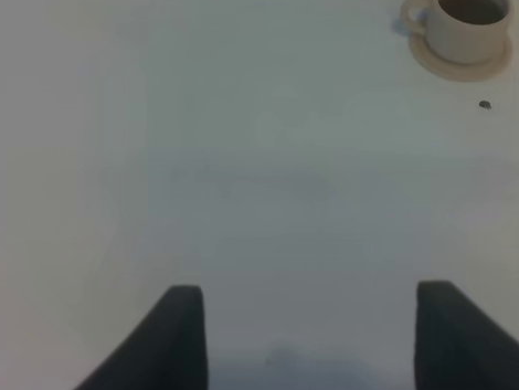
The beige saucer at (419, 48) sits 16.0 inches from the camera.
